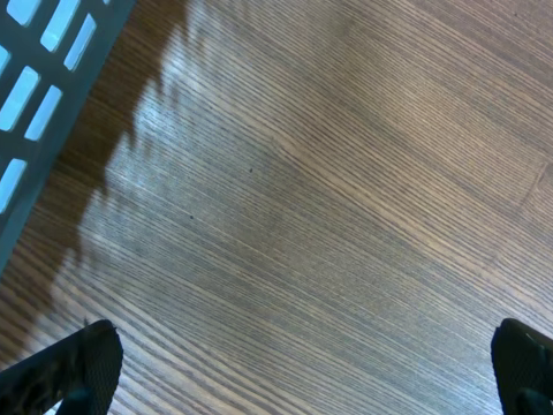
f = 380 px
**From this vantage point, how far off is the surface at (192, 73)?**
Depth: 0.234 metres.

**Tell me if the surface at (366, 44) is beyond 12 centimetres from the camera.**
Yes.

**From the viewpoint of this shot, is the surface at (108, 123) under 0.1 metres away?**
No.

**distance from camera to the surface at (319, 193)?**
0.233 metres from the camera.

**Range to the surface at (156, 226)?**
Estimated at 0.229 metres.

